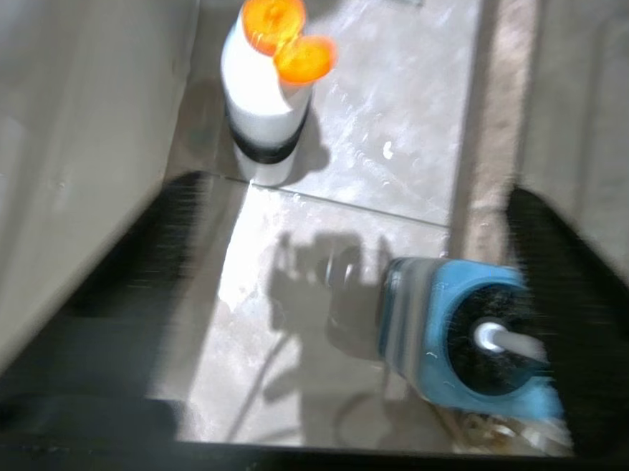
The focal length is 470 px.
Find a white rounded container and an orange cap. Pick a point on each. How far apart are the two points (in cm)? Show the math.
White rounded container: pixel (275, 60), depth ≈ 23.4 cm
Orange cap: pixel (304, 58), depth ≈ 22.3 cm
Difference across the image ≈ 1.5 cm
Depth difference = 23.4 - 22.3 = 1.1 cm
Total distance = sqrt(difference across the image^2 + depth difference^2) = sqrt(1.5^2 + 1.1^2) = 1.9 cm
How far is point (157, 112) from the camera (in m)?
0.44
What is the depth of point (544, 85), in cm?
47.7
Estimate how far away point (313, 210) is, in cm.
50.0
